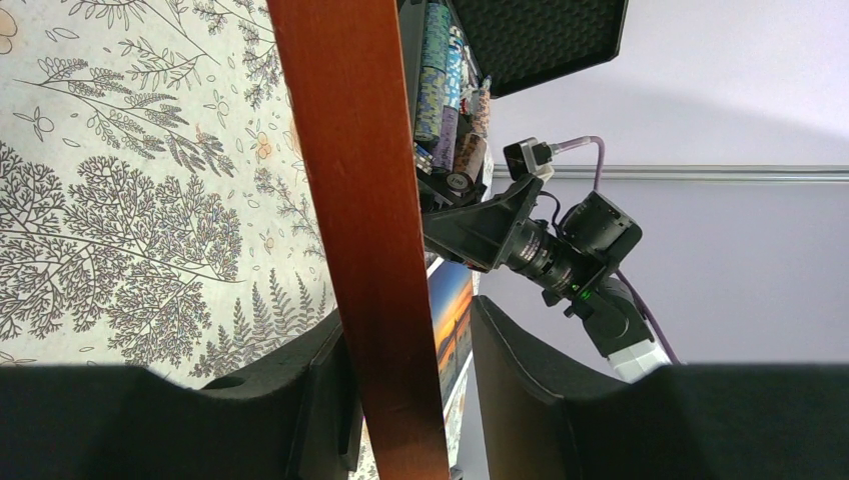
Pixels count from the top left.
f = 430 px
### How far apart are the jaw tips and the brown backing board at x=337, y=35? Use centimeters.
9.9

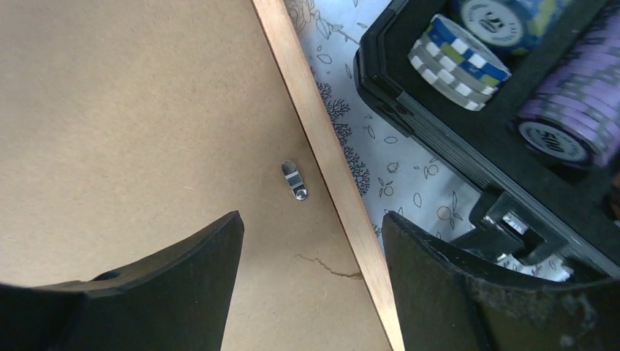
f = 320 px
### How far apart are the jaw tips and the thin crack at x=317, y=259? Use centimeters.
4.9

